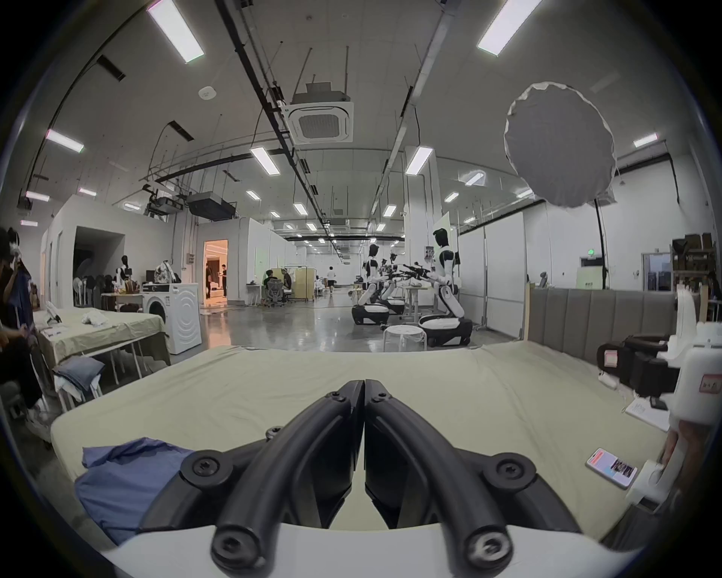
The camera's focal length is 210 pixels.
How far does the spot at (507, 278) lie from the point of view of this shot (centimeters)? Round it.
around 270 centimeters
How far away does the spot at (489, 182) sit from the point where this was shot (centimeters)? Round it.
around 689 centimeters
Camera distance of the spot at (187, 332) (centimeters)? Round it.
around 206 centimeters
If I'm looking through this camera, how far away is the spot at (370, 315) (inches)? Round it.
around 157 inches
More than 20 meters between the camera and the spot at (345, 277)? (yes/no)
no
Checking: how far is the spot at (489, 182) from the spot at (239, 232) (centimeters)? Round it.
around 976 centimeters
